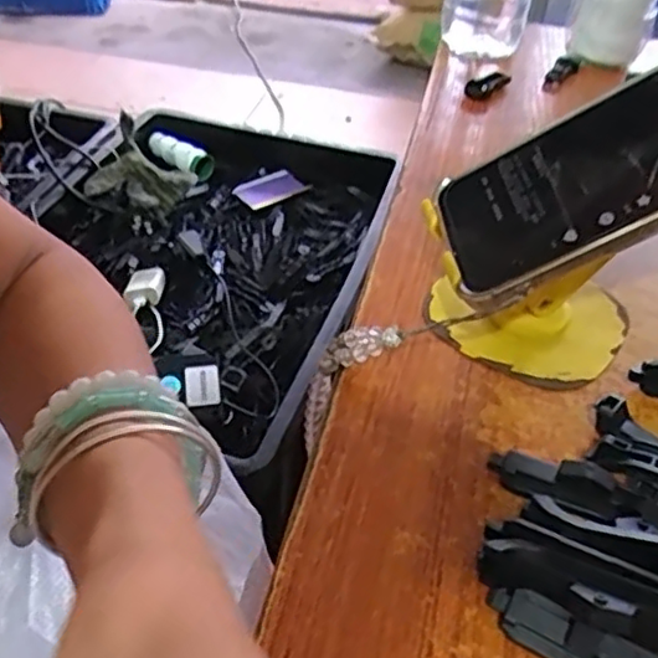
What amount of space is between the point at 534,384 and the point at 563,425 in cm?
2.4

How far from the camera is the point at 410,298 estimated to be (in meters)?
0.38

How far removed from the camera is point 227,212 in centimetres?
102.7

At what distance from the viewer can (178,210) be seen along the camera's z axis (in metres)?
1.00

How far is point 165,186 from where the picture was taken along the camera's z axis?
1.00m

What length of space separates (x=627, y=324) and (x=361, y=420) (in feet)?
0.49

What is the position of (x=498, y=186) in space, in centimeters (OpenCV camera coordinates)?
(7.6, -6.4, 33.7)

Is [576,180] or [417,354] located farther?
[417,354]

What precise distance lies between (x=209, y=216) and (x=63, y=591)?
0.71m

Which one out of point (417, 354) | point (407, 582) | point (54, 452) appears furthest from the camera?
point (417, 354)

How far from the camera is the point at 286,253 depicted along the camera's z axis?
0.96 meters

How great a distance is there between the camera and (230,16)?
92.24 inches

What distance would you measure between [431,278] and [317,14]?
2.24 m

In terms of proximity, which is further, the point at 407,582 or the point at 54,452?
the point at 407,582

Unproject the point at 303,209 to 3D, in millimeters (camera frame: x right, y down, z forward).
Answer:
(-36, -168, 1038)

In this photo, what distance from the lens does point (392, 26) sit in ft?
6.84

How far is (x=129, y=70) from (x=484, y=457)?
1.93 meters

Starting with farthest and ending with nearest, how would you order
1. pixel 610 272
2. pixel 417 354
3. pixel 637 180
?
pixel 610 272, pixel 417 354, pixel 637 180

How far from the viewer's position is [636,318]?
0.38 m

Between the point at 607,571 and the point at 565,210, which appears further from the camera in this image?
the point at 565,210

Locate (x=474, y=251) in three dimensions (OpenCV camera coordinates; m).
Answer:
(0.062, -0.033, 0.318)

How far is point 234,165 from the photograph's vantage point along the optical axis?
43.89 inches

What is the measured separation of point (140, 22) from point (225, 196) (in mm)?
1451
